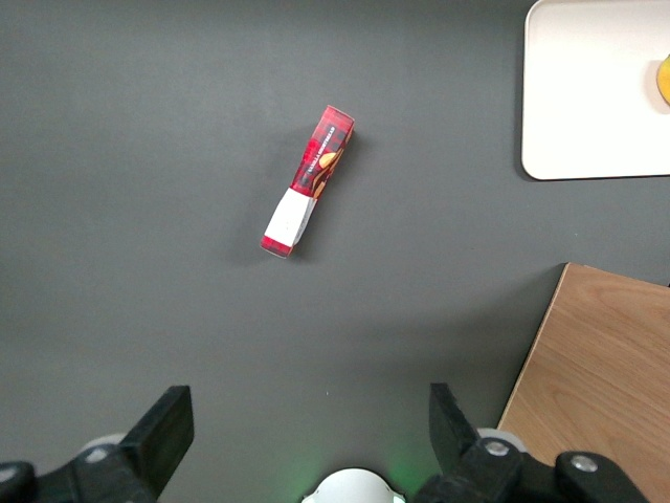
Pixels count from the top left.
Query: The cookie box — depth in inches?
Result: 21.1 inches.
